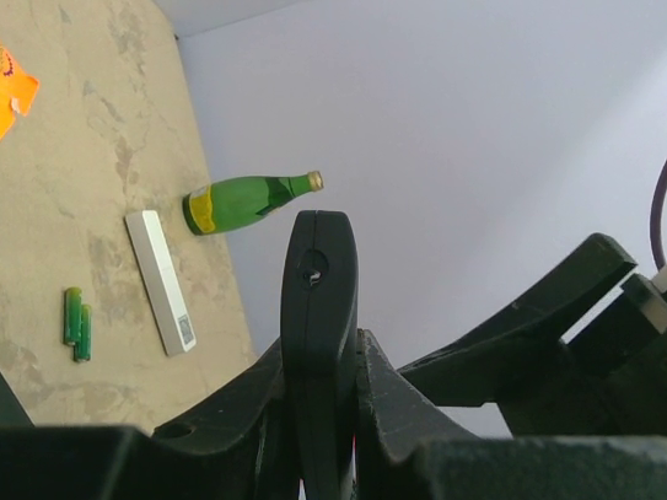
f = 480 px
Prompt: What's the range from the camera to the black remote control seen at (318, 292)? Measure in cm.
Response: About 8.7 centimeters.

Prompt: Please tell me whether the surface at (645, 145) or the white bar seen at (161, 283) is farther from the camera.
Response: It's the surface at (645, 145).

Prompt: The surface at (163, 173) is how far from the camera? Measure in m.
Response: Its depth is about 0.615 meters.

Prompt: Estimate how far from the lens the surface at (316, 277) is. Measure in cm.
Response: I'd estimate 8.9 centimeters.

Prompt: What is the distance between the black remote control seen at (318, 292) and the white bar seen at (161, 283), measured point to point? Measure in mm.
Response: About 429 millimeters.

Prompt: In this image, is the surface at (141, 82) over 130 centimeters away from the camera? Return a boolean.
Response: false

